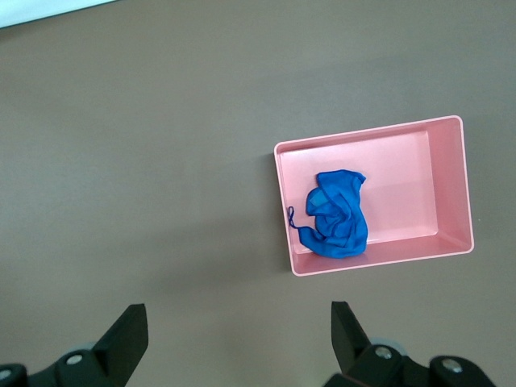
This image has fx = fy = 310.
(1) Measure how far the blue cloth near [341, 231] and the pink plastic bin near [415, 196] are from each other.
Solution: roughly 178 mm
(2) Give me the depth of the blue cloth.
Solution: Looks like 606 mm.
